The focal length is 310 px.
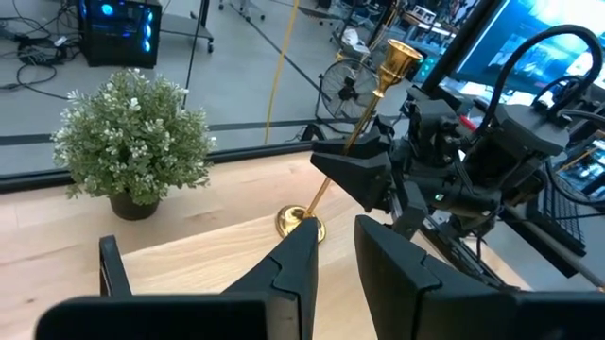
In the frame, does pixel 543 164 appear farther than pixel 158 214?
No

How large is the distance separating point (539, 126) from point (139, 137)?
409mm

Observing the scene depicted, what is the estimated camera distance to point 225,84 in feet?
8.757

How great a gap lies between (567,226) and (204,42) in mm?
3236

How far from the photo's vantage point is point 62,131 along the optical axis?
337mm

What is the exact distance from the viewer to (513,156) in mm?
275

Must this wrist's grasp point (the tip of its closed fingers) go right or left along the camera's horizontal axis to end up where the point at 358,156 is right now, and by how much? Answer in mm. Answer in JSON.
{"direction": "right", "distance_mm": 49}

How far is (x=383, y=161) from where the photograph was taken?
11.34 inches

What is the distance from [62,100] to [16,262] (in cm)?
186.7

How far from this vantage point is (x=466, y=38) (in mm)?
932

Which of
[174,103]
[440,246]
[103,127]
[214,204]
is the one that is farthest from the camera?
[440,246]

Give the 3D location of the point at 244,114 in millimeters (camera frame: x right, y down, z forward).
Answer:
(-482, -465, 2428)

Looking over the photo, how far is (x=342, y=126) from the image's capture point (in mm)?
2945

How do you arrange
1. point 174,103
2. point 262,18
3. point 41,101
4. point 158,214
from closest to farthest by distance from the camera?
point 174,103 → point 158,214 → point 41,101 → point 262,18

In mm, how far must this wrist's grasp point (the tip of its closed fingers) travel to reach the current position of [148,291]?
237

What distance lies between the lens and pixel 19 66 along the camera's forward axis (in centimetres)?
185.9

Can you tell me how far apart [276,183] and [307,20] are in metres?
5.207

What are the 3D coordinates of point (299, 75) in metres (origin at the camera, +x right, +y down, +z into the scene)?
(-0.067, -1.102, 3.426)

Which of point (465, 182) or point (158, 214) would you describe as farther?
point (158, 214)

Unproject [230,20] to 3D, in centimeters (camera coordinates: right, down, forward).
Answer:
(-94.9, -193.9, 385.0)

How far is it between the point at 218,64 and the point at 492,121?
294.9 cm

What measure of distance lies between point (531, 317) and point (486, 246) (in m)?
0.889

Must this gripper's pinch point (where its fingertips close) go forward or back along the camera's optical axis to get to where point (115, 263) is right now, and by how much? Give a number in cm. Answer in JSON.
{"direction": "forward", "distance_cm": 13.7}

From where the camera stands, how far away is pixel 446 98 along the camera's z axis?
1.049 metres

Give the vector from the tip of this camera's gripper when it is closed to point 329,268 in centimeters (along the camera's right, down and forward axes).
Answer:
(1.9, 9.5, 25.5)

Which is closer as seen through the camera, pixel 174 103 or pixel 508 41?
pixel 174 103

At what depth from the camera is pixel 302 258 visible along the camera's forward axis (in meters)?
0.073
